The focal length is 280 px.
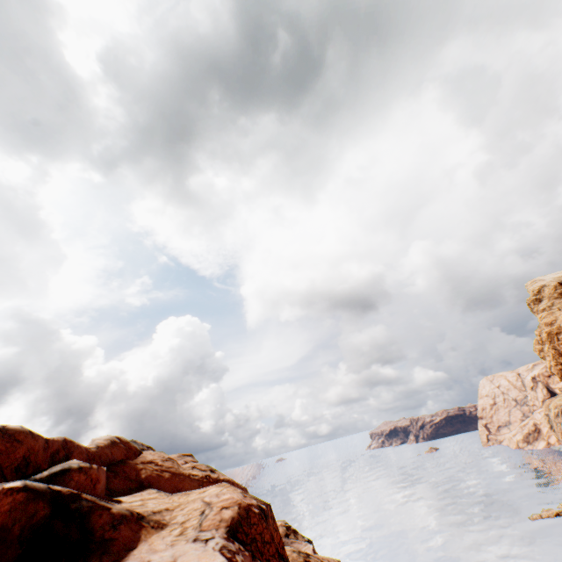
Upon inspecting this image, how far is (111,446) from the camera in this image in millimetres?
28375

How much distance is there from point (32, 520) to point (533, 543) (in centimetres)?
7599

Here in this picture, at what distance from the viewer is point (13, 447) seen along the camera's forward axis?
19047 millimetres

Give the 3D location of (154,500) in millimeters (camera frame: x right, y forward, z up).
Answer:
(-9697, 21625, -16928)

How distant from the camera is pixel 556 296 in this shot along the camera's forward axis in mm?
58750

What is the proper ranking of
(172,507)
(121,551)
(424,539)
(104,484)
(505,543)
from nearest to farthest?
(121,551), (172,507), (104,484), (505,543), (424,539)

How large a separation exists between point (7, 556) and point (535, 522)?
8467cm

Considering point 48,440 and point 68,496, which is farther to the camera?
point 48,440

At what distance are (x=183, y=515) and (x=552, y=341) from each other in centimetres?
6500

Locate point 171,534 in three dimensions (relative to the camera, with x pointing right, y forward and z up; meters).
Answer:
(-6.68, 17.17, -15.48)

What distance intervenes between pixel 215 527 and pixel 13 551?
32.4 ft

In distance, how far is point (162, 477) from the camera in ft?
93.2

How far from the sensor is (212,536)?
16.6 m

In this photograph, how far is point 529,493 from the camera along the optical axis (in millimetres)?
69625

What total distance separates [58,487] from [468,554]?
7094cm

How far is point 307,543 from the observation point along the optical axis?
3669cm

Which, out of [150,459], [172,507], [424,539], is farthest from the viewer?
[424,539]

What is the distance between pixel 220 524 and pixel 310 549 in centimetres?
2696

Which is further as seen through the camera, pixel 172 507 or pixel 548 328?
pixel 548 328

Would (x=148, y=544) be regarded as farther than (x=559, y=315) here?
No

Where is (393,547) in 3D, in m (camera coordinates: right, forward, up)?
(25.00, 62.25, -59.04)

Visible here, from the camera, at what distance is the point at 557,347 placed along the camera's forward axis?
50.8 metres

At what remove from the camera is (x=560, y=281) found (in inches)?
2346
